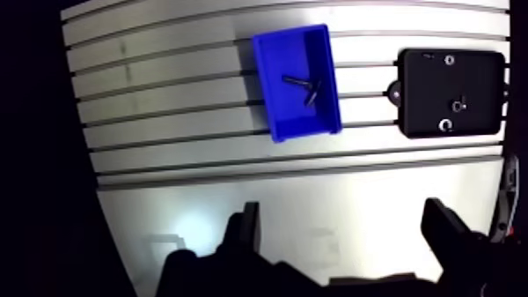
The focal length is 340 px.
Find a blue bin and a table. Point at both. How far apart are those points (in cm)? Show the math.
Blue bin: pixel (286, 115), depth ≈ 53.8 cm
Table: pixel (158, 106), depth ≈ 53.8 cm
Gap across the image ≈ 21.6 cm
Depth gap = 53.8 - 53.8 = 0.0 cm
Total distance = √(gap across the image² + depth gap²) = √(21.6² + 0.0²) = 21.6 cm
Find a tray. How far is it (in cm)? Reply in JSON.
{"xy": [423, 87], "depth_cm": 51.2}
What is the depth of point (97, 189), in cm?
59.4
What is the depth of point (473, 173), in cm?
56.7
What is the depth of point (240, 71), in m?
0.521
